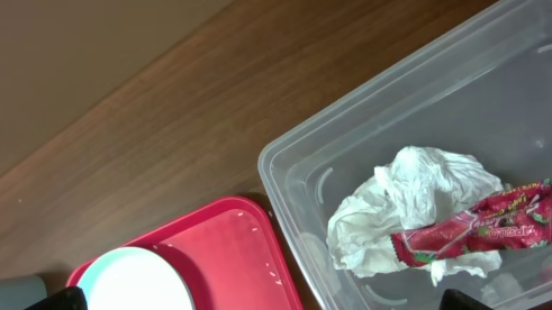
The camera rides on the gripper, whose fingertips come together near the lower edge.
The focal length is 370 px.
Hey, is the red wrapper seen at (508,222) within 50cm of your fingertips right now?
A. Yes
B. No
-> A. Yes
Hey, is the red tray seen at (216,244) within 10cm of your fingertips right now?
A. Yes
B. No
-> B. No
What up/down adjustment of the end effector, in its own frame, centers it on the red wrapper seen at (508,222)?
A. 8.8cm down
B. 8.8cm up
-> A. 8.8cm down
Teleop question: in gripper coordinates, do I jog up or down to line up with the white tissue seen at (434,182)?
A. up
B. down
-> B. down
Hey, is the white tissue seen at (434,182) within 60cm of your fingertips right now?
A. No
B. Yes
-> B. Yes
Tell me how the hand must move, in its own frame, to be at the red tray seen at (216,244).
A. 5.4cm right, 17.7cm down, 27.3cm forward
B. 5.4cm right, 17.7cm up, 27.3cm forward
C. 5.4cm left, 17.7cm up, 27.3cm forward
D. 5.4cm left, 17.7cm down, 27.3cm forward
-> D. 5.4cm left, 17.7cm down, 27.3cm forward
